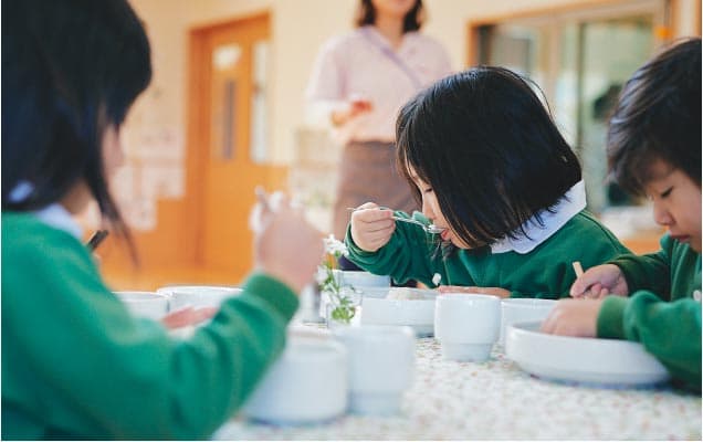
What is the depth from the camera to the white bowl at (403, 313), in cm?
126.3
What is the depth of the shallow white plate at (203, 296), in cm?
118.9
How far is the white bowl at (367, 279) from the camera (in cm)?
158.4
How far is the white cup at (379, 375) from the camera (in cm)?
81.3
